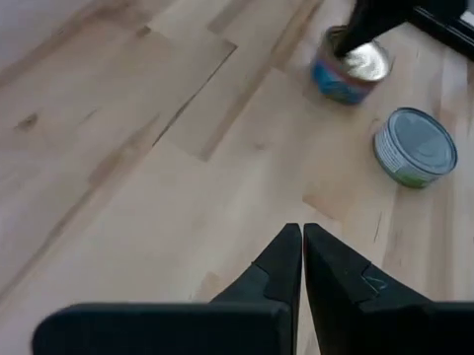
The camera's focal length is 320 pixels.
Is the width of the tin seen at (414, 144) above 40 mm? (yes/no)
Yes.
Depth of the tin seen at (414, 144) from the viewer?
Approx. 329 mm.
